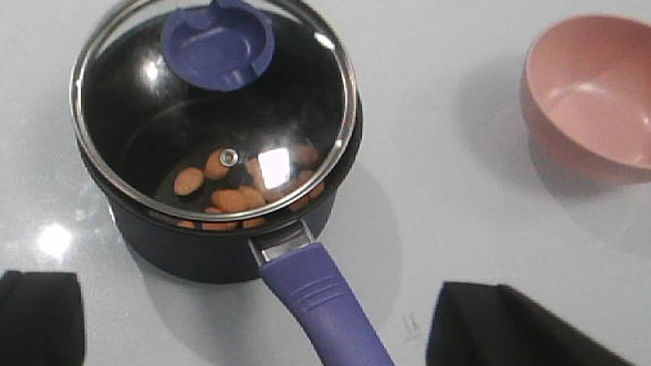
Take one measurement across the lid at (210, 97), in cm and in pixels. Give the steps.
Actual size ≈ 17.1 cm
Edge pixels: (94, 32), (333, 167)
Apparent size = sqrt((333 - 94)^2 + (167 - 32)^2) = 274 px
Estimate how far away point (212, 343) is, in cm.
39.3
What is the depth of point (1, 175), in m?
0.451
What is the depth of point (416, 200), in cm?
44.7
